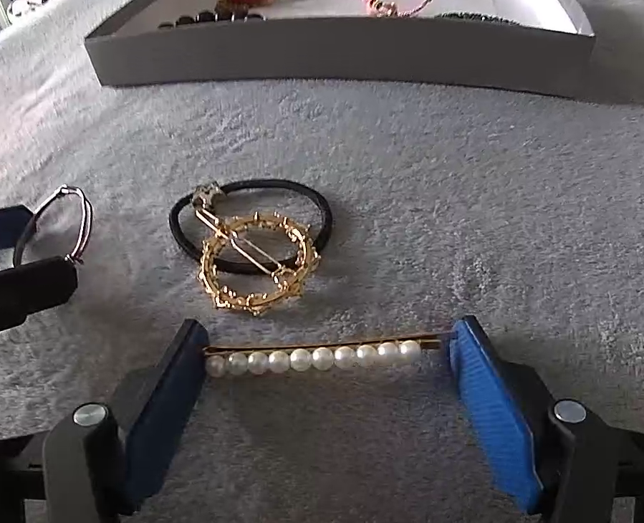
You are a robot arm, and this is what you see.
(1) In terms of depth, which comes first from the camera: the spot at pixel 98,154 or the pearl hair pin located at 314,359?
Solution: the pearl hair pin located at 314,359
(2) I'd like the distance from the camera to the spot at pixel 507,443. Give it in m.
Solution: approximately 0.074 m
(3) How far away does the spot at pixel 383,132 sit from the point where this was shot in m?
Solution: approximately 0.185 m
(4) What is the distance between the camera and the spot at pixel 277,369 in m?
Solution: approximately 0.118 m
